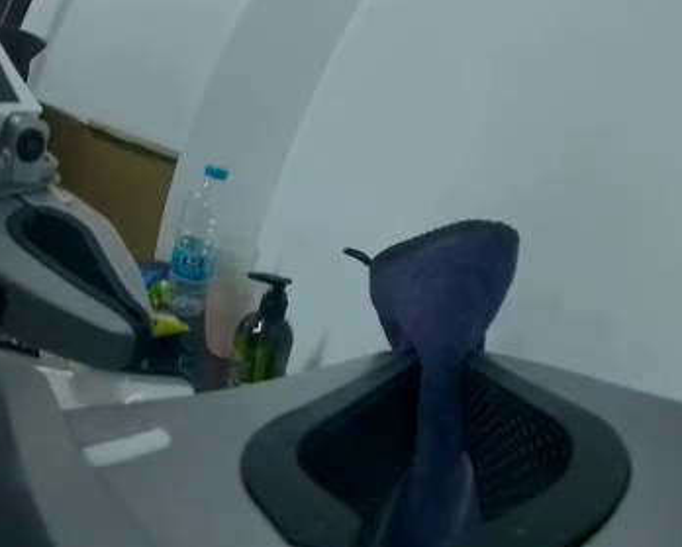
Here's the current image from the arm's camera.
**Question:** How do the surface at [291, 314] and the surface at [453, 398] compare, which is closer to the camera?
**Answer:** surface at [453, 398]

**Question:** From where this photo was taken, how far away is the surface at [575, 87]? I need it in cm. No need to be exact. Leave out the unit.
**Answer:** 12

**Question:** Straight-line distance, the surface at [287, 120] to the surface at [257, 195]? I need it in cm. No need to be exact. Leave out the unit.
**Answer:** 16

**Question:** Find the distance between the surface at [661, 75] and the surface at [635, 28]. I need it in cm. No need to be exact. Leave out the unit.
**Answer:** 5

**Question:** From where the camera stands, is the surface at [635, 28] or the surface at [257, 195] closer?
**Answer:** surface at [635, 28]

